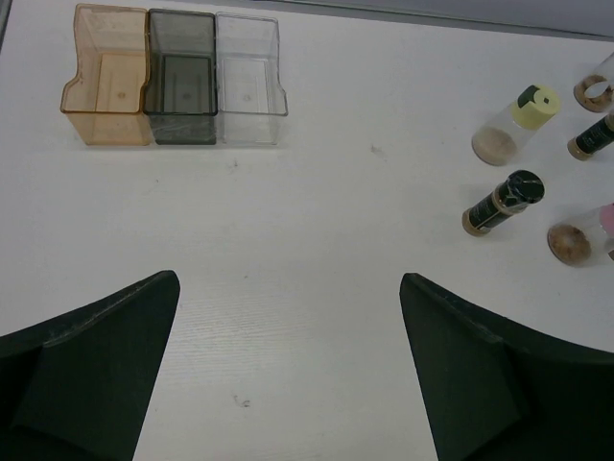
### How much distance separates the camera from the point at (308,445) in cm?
about 36.5 centimeters

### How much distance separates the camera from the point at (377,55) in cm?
about 58.3 centimeters

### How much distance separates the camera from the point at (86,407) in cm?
about 8.8 centimeters

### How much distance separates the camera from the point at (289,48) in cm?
about 55.6 centimeters

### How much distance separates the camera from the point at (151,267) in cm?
about 40.3 centimeters

